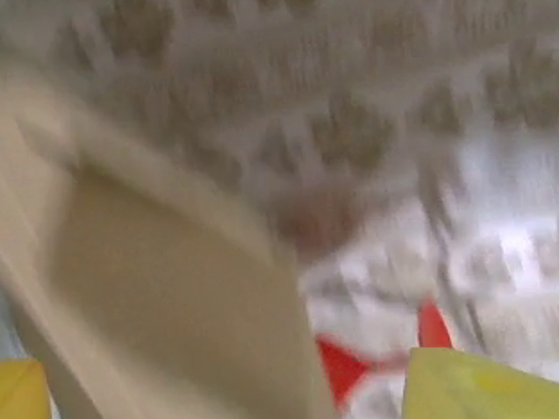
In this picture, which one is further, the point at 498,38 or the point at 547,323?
the point at 547,323

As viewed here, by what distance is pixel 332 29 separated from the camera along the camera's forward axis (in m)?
0.516

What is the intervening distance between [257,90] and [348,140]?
0.083 m

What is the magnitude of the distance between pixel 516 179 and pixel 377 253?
0.131 m

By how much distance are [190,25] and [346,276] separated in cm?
25.9

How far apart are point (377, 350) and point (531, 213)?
0.645ft

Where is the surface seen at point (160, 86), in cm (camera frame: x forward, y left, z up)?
(57.2, 10.0, 10.3)

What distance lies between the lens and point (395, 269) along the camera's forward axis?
0.619 m

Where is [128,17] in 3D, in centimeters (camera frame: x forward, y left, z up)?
(54.5, 12.3, 15.6)

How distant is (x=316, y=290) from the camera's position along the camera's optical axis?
2.135ft

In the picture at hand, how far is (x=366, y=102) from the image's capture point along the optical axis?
21.34 inches

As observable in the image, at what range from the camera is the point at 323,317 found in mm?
665

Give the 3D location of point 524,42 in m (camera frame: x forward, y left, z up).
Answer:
(0.491, -0.169, 0.117)

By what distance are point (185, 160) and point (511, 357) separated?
0.330 m

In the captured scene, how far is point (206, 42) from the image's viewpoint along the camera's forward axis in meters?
0.543

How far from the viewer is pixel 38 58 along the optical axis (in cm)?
58.3

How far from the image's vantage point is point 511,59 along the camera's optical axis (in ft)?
1.641

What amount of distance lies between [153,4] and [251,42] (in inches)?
3.33

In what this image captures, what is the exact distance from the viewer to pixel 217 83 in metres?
0.560

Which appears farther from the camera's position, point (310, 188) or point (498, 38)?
point (310, 188)
